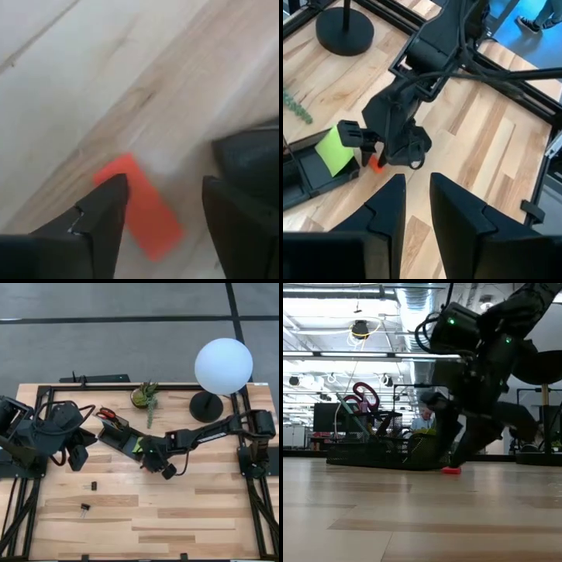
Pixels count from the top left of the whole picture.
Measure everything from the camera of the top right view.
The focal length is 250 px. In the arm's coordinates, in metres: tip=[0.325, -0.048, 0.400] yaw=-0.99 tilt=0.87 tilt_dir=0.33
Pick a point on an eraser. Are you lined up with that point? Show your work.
Eraser: pixel (374, 163)
Going straight down, the gripper lands at: (340, 252)
Error right in the picture ≈ 0.054 m
Error up in the picture ≈ 0.176 m
Picture right, in the arm's axes = (cos(yaw), sin(yaw)) = (cos(-0.99), sin(-0.99)) = (0.549, -0.836)
Picture up, in the arm's axes = (-sin(yaw), cos(yaw)) = (0.836, 0.549)
Move = error right × picture right + error up × picture up = 0.054 × (0.549, -0.836) + 0.176 × (0.836, 0.549) = (0.177, 0.051) m
Goal = tip + move = (0.325, -0.048) + (0.177, 0.051) = (0.502, 0.003) m
Length of the move = √(0.177² + 0.051²) = 0.184 m
Lined up (within 0.02 m)? 0.184 ≥ 0.02, so no
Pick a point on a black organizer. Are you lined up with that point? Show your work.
Black organizer: pixel (294, 182)
Going straight down, the gripper lands at: (340, 252)
Error right in the picture ≈ -0.100 m
Error up in the picture ≈ 0.122 m
Picture right, in the arm's axes = (cos(yaw), sin(yaw)) = (cos(-0.99), sin(-0.99)) = (0.549, -0.836)
Picture up, in the arm's axes = (-sin(yaw), cos(yaw)) = (0.836, 0.549)
Move = error right × picture right + error up × picture up = -0.100 × (0.549, -0.836) + 0.122 × (0.836, 0.549) = (0.047, 0.151) m
Goal = tip + move = (0.325, -0.048) + (0.047, 0.151) = (0.372, 0.103) m
Length of the move = √(0.047² + 0.151²) = 0.158 m
Lined up (within 0.02 m)? 0.158 ≥ 0.02, so no
